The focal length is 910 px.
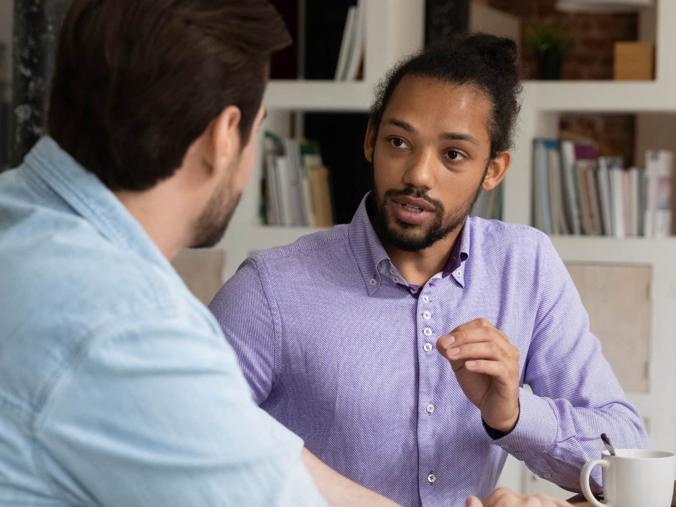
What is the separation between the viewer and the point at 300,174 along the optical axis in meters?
3.23

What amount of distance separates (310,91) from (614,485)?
7.36 feet

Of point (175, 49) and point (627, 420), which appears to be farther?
point (627, 420)

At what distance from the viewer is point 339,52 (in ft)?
12.5

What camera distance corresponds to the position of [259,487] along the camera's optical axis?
731mm

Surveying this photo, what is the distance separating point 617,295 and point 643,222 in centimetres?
26

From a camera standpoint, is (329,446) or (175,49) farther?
(329,446)

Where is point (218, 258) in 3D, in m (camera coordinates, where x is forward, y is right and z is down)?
(3.23, -0.42, 0.02)

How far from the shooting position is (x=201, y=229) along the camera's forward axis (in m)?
0.92

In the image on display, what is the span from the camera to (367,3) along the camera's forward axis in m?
3.09

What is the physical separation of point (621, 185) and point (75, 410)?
264 centimetres

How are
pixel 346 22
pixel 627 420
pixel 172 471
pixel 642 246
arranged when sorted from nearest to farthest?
pixel 172 471 < pixel 627 420 < pixel 642 246 < pixel 346 22

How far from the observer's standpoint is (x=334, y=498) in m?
1.09

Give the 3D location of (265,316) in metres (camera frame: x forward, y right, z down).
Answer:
(1.47, -0.12, 0.10)

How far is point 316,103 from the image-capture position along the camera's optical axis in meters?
3.16

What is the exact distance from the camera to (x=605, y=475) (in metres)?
1.15

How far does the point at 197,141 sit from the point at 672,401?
98.4 inches

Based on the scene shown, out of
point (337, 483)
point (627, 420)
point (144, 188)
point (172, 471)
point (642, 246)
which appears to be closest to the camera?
point (172, 471)

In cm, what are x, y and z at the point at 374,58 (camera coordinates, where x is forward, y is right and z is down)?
(310, 12, -66)

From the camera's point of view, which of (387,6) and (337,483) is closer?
(337,483)

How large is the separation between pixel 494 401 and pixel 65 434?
749 millimetres

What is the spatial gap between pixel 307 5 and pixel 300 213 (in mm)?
1119

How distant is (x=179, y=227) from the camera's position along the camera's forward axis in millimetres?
896
